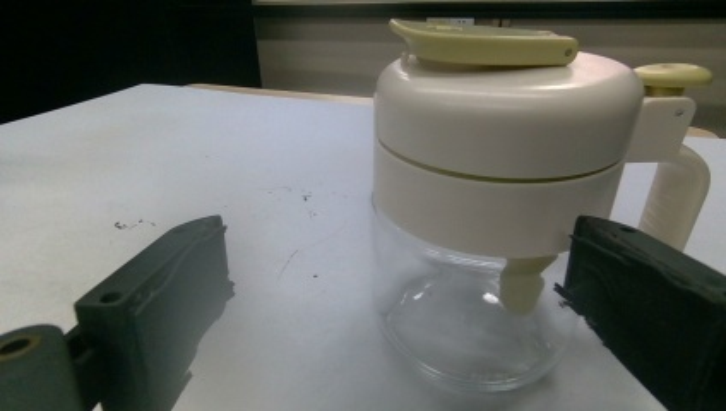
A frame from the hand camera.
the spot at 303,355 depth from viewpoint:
163 mm
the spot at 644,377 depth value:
65 mm
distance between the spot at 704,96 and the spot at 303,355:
1578 mm
